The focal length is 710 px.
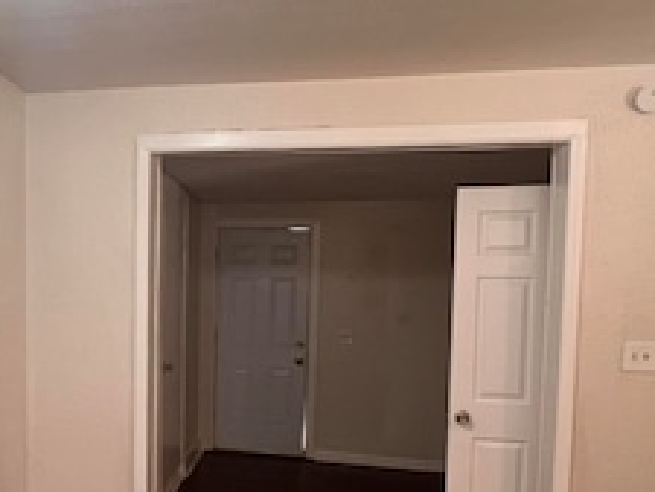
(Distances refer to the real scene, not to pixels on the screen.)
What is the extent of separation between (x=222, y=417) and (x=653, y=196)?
154 inches

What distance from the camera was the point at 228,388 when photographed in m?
6.20

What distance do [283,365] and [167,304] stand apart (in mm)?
1919

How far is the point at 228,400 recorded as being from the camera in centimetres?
619

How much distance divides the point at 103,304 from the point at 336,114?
1.41 m

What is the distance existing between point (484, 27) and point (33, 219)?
213 cm

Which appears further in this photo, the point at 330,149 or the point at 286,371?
the point at 286,371

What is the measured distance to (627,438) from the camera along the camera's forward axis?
3.42 m

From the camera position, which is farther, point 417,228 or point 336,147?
point 417,228

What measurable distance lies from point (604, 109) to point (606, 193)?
0.35 m

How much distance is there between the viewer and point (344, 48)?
2.99 meters

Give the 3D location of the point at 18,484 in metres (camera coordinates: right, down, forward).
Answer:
(-1.52, 1.18, 3.15)

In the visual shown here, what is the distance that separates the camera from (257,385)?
6193mm

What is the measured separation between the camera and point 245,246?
6254 mm

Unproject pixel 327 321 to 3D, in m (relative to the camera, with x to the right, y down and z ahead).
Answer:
(-0.06, 0.67, 6.18)

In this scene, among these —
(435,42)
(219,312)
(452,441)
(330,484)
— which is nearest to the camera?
(435,42)

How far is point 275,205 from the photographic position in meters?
6.19

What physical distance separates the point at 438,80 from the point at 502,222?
2.50 feet

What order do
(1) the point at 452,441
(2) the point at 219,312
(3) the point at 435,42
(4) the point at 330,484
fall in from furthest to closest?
(2) the point at 219,312, (4) the point at 330,484, (1) the point at 452,441, (3) the point at 435,42

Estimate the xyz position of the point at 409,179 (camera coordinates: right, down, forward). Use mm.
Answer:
(467, -423, 5169)

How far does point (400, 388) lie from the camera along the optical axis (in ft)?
20.0

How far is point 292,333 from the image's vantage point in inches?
244

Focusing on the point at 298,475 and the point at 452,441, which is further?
the point at 298,475
